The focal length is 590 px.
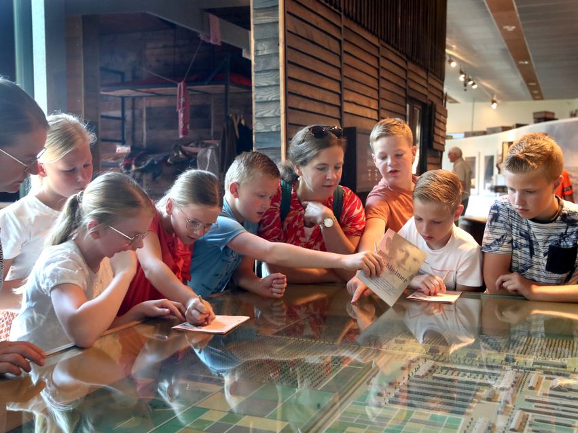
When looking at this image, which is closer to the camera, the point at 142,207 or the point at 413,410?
the point at 413,410

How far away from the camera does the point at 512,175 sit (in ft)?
7.24

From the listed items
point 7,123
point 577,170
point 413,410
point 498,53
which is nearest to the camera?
point 413,410

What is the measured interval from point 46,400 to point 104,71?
7047 mm

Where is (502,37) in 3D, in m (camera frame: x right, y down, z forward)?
(4.04, -3.40, 11.34)

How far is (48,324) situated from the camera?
1.73 meters

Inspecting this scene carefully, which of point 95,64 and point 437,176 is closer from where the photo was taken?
point 437,176

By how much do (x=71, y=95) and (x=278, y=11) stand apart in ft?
5.13

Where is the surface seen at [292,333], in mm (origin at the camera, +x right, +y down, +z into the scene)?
(9, 327, 1650)

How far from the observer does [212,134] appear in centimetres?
760

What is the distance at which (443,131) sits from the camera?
1106 cm

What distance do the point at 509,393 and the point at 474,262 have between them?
1.27m

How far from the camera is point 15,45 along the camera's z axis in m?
3.41

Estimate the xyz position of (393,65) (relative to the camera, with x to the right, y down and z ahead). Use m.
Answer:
(1.33, -1.93, 7.59)

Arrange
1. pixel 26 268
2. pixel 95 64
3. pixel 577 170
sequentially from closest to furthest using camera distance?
pixel 26 268, pixel 95 64, pixel 577 170

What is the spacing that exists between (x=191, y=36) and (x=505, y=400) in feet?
23.8

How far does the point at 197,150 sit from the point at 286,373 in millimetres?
6360

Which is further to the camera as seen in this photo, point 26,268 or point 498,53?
point 498,53

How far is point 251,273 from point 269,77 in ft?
6.84

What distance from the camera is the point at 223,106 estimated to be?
758cm

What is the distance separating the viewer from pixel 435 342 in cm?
156

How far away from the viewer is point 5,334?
216 centimetres

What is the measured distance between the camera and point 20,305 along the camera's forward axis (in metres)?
2.03
